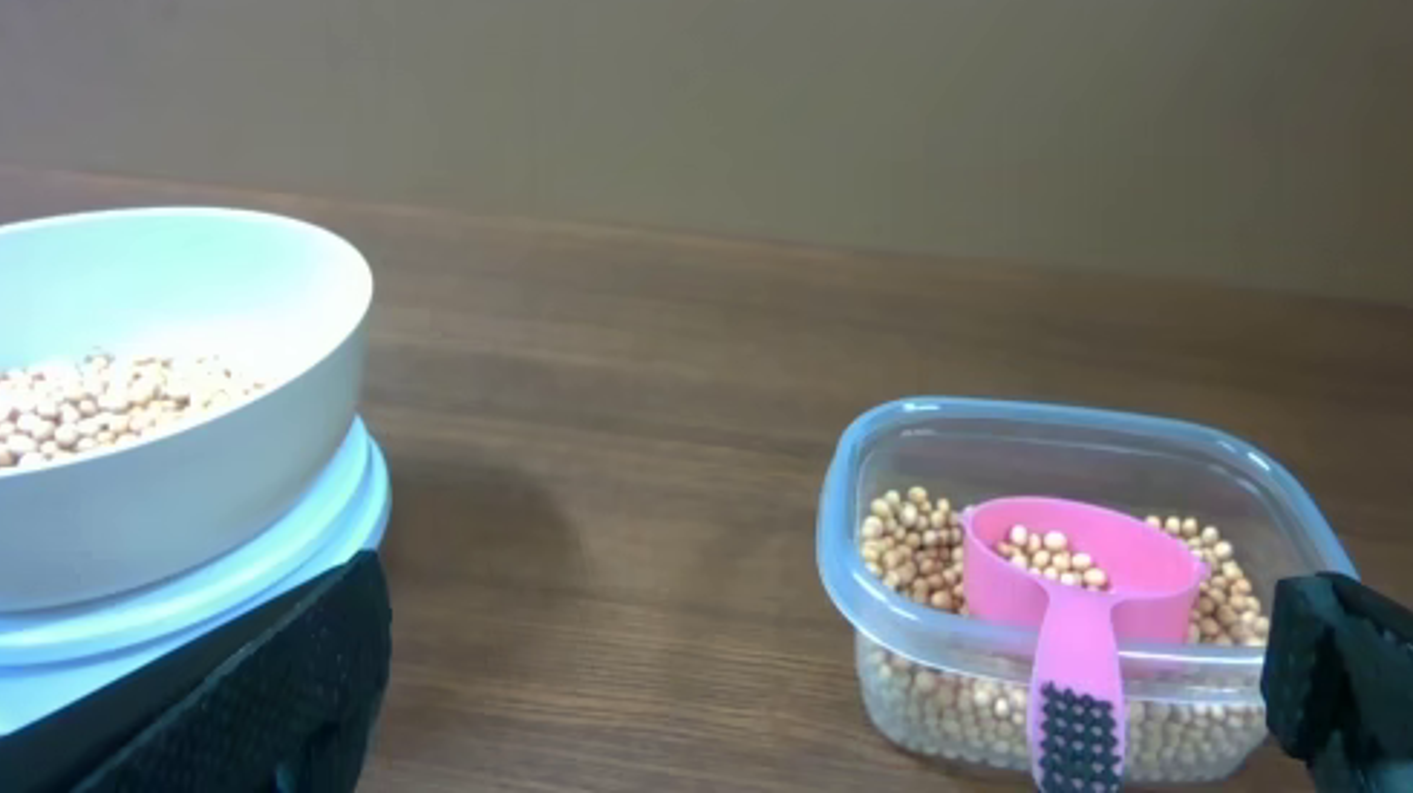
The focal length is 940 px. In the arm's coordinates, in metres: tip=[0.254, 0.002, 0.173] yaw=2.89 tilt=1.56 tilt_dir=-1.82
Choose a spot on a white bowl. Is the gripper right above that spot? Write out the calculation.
White bowl: at (229, 284)
Spot straight below the gripper: below the picture
Gap right in the picture ≈ -0.232 m
Gap up in the picture ≈ 0.252 m
Picture right, in the arm's axes = (cos(yaw), sin(yaw)) = (cos(2.89), sin(2.89)) = (-0.969, 0.249)
Picture up, in the arm's axes = (-sin(yaw), cos(yaw)) = (-0.249, -0.969)
Move = gap right × picture right + gap up × picture up = -0.232 × (-0.969, 0.249) + 0.252 × (-0.249, -0.969) = (0.162, -0.302) m
New position = tip + move = (0.254, 0.002) + (0.162, -0.302) = (0.416, -0.300) m
Distance to move = √(0.162² + (-0.302)²) = 0.343 m
Lined up (within 0.02 m)? 0.343 ≥ 0.02, so no
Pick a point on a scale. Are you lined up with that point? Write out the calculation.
Scale: at (18, 661)
Spot straight below the gripper: below the picture
Gap right in the picture ≈ -0.217 m
Gap up in the picture ≈ 0.114 m
Picture right, in the arm's axes = (cos(yaw), sin(yaw)) = (cos(2.89), sin(2.89)) = (-0.969, 0.249)
Picture up, in the arm's axes = (-sin(yaw), cos(yaw)) = (-0.249, -0.969)
Move = gap right × picture right + gap up × picture up = -0.217 × (-0.969, 0.249) + 0.114 × (-0.249, -0.969) = (0.182, -0.164) m
New position = tip + move = (0.254, 0.002) + (0.182, -0.164) = (0.436, -0.162) m
Distance to move = √(0.182² + (-0.164)²) = 0.245 m
Lined up (within 0.02 m)? 0.245 ≥ 0.02, so no
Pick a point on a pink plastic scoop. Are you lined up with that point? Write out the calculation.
Pink plastic scoop: at (1079, 618)
Spot straight below the gripper: below the picture
Gap right in the picture ≈ 0.073 m
Gap up in the picture ≈ 0.115 m
Picture right, in the arm's axes = (cos(yaw), sin(yaw)) = (cos(2.89), sin(2.89)) = (-0.969, 0.249)
Picture up, in the arm's axes = (-sin(yaw), cos(yaw)) = (-0.249, -0.969)
Move = gap right × picture right + gap up × picture up = 0.073 × (-0.969, 0.249) + 0.115 × (-0.249, -0.969) = (-0.099, -0.093) m
New position = tip + move = (0.254, 0.002) + (-0.099, -0.093) = (0.155, -0.091) m
Distance to move = √((-0.099)² + (-0.093)²) = 0.136 m
Lined up (within 0.02 m)? 0.136 ≥ 0.02, so no
